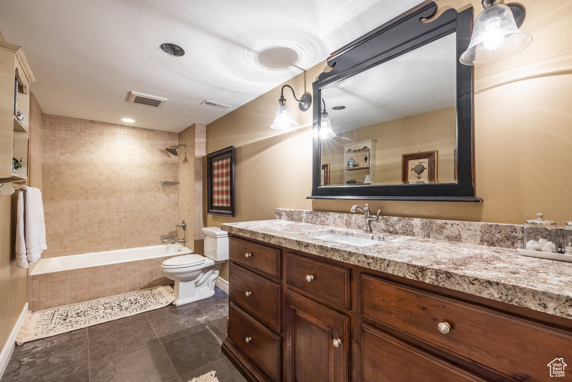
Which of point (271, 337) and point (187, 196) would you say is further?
point (187, 196)

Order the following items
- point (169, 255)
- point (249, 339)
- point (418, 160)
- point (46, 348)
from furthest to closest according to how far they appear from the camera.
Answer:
point (169, 255) → point (46, 348) → point (249, 339) → point (418, 160)

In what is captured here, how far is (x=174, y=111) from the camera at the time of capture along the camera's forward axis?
128 inches

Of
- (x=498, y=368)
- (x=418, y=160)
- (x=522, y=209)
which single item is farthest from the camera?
(x=418, y=160)

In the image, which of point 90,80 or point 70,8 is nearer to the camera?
point 70,8

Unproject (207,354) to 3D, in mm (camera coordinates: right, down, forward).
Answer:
(-629, 1307, 2047)

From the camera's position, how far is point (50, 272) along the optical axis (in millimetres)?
2873

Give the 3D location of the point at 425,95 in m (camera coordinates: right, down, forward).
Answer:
(0.78, -0.53, 1.43)

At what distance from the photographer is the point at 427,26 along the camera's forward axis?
1.40m

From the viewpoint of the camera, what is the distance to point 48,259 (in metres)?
3.29

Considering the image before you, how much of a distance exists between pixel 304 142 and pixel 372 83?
714 millimetres

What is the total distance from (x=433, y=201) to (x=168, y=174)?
13.5 ft

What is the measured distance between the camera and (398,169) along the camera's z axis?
1522 millimetres

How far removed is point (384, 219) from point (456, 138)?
57 cm

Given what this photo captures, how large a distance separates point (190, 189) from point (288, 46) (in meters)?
2.74

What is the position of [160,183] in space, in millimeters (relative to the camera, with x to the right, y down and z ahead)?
(-2096, -130, 4250)

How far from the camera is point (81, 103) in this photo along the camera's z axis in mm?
2979

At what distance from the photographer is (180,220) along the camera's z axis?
170 inches

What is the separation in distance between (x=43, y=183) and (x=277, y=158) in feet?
10.8

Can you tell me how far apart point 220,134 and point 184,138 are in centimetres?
110

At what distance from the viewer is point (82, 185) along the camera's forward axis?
364 cm

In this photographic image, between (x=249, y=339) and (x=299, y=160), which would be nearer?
(x=249, y=339)

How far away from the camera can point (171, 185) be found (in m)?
4.36
